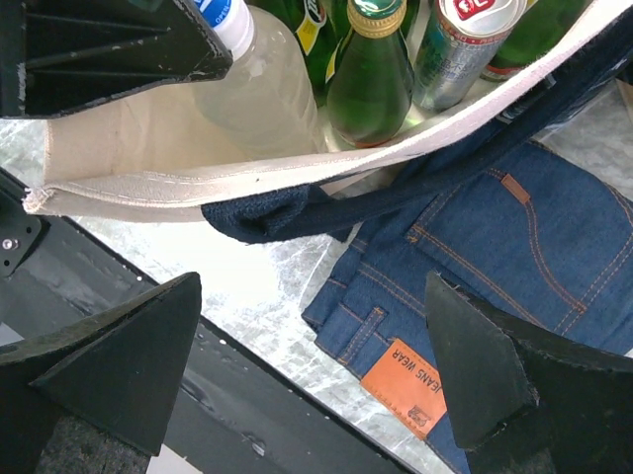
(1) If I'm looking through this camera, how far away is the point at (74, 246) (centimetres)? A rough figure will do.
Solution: 39 centimetres.
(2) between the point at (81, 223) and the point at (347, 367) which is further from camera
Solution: The point at (81, 223).
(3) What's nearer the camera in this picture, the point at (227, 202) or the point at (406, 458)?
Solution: The point at (227, 202).
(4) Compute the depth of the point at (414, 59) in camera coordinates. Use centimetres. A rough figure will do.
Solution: 32 centimetres.
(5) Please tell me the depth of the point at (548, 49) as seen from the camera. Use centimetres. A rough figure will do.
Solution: 29 centimetres.
